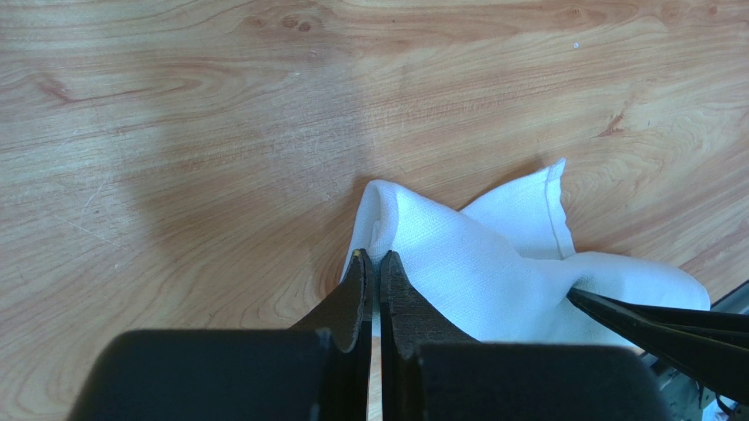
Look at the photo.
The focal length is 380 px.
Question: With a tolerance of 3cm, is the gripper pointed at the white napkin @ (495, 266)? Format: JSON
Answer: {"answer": false}

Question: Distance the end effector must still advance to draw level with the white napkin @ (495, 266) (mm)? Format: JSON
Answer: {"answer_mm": 13}

